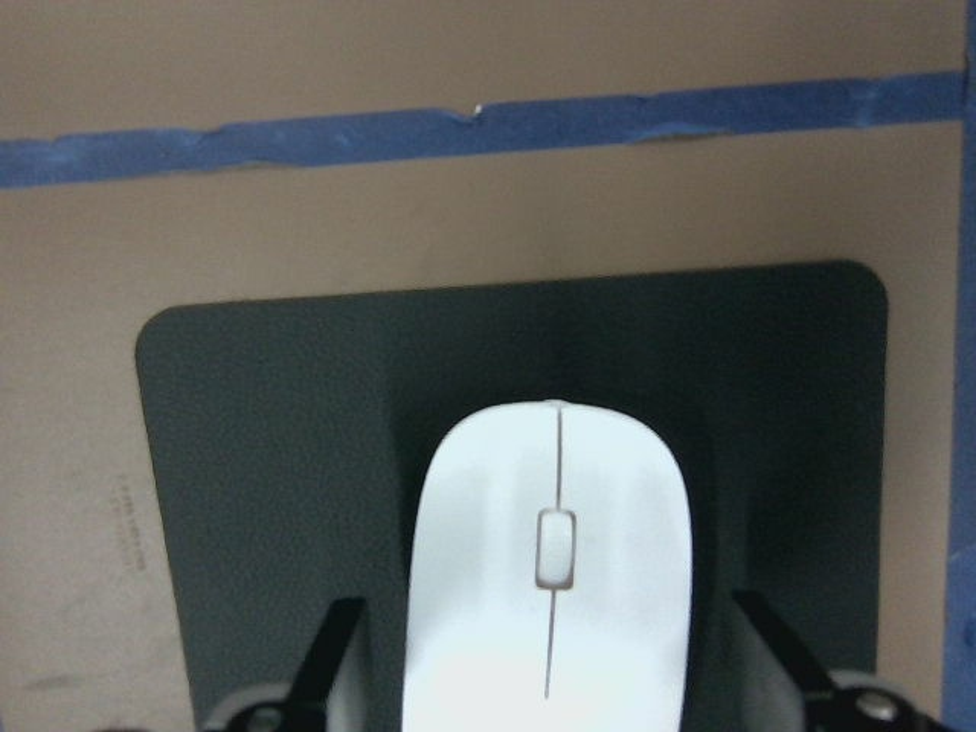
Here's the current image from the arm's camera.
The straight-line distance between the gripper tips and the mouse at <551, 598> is 0.7 in.
